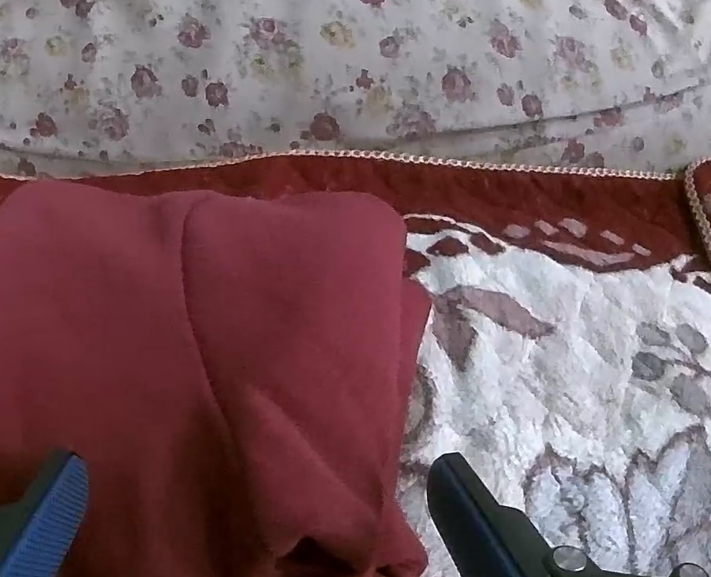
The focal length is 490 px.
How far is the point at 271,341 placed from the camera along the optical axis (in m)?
0.137

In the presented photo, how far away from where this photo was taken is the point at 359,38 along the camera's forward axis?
0.363m

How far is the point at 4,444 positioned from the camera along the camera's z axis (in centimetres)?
11.0

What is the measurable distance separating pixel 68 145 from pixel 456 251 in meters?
0.358

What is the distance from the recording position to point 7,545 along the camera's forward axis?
0.193 ft

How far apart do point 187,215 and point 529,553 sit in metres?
0.170

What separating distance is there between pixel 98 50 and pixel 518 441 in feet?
1.435

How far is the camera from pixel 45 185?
0.216 meters

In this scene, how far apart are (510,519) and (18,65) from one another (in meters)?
0.518

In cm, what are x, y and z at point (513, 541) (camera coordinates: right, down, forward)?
(3.1, 4.5, 7.7)

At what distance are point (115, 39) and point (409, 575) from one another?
44.5 centimetres

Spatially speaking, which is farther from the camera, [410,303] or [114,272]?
[410,303]

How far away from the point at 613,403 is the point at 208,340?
19.3 cm

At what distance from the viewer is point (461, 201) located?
367 mm

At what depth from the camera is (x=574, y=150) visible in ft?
1.294

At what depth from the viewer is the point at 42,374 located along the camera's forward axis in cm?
12.8

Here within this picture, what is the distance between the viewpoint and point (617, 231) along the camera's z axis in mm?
347

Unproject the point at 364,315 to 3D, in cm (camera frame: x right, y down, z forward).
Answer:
(0.3, 0.8, 15.0)

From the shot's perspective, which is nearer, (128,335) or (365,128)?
(128,335)

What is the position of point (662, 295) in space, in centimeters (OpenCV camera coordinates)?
(21.2, 0.1, 28.5)

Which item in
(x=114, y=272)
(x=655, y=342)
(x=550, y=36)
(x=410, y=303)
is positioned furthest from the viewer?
(x=550, y=36)

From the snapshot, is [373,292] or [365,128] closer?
[373,292]

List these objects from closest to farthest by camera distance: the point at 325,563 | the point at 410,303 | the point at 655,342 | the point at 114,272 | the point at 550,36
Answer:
1. the point at 325,563
2. the point at 114,272
3. the point at 410,303
4. the point at 655,342
5. the point at 550,36
